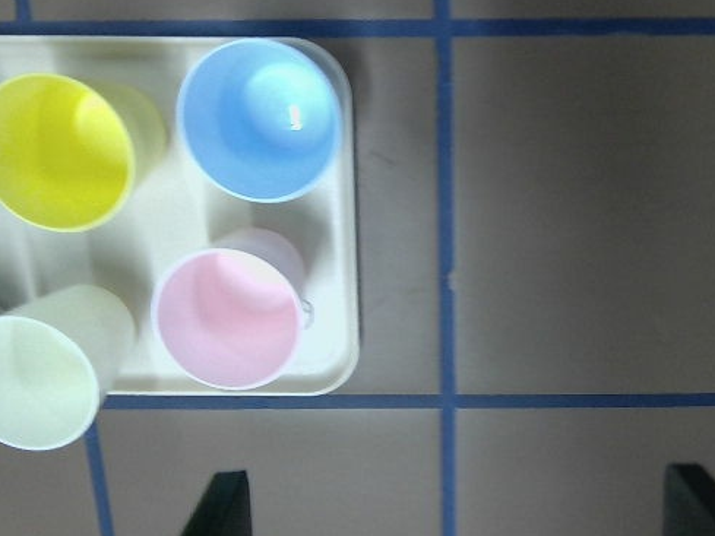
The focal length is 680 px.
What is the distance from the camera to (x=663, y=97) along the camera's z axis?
0.387 meters

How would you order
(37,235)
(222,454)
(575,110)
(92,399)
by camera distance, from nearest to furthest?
(92,399) → (575,110) → (37,235) → (222,454)

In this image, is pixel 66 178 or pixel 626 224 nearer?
pixel 66 178

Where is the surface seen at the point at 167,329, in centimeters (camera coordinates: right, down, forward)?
(-10.1, 3.3, 37.3)

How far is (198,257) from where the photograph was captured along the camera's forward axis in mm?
378

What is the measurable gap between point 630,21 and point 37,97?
1.065ft

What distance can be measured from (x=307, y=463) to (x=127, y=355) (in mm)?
141

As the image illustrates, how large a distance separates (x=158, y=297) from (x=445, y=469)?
23.3 cm

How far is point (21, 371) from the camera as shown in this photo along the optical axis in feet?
1.221

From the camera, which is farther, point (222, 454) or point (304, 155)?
point (222, 454)

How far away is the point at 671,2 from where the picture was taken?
0.371 meters

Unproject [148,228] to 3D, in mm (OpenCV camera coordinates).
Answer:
(-128, -25, 427)

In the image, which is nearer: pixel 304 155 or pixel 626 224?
pixel 304 155

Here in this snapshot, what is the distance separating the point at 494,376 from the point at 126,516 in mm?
278

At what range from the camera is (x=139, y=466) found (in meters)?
0.484

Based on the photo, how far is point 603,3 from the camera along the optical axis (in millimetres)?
374

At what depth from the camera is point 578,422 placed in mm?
455

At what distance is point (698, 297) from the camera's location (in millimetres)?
425

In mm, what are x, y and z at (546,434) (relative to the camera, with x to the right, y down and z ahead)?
(128, 113, 459)

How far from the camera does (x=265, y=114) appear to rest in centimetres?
39.2

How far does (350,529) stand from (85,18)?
37.4 cm

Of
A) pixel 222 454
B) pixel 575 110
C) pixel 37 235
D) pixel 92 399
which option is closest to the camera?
pixel 92 399

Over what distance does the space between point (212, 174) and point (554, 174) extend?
0.671 feet
